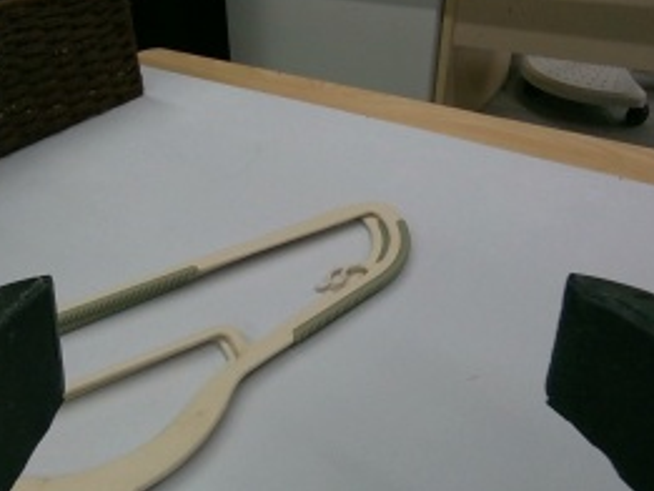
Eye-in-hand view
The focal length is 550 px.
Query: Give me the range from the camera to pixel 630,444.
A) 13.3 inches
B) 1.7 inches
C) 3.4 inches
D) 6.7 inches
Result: C
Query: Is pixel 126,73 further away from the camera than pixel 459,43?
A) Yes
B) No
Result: B
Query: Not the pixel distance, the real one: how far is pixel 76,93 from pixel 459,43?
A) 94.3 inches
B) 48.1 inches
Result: B
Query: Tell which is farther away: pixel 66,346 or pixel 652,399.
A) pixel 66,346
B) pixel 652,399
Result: A
